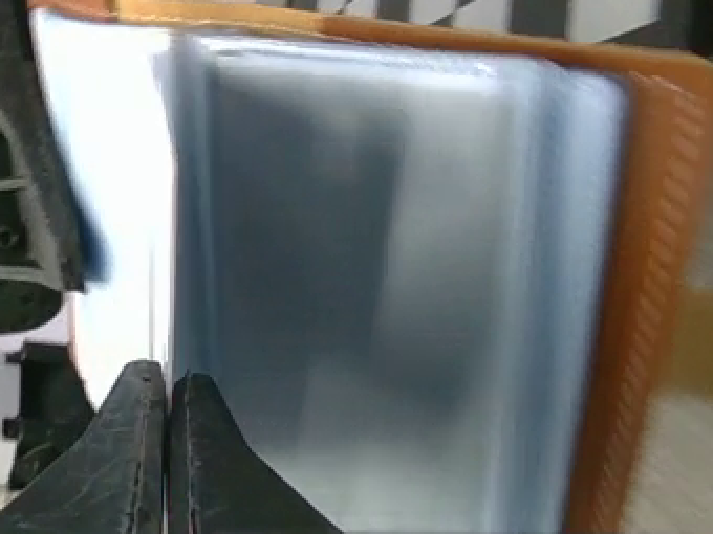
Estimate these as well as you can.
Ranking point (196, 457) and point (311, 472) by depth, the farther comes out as point (311, 472).
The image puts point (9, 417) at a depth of 18 inches.
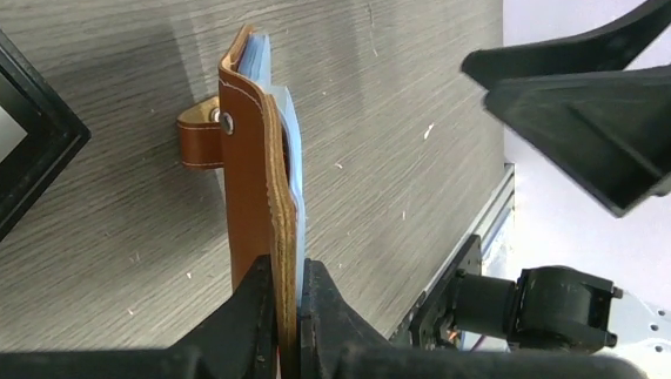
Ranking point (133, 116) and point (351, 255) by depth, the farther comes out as point (351, 255).
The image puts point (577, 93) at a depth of 9 inches.
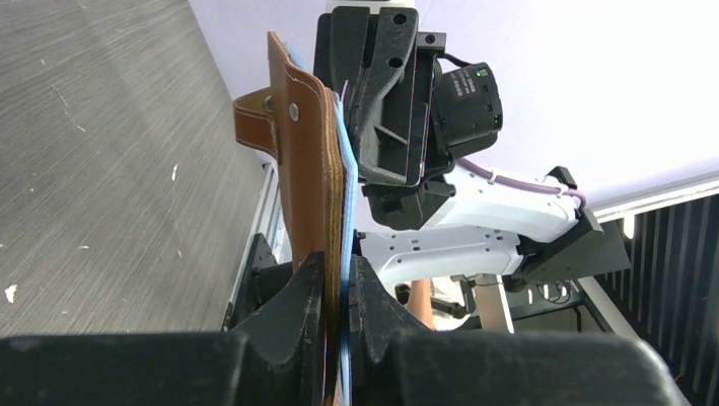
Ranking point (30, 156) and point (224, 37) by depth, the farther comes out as point (224, 37).
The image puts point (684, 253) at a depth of 120 inches.
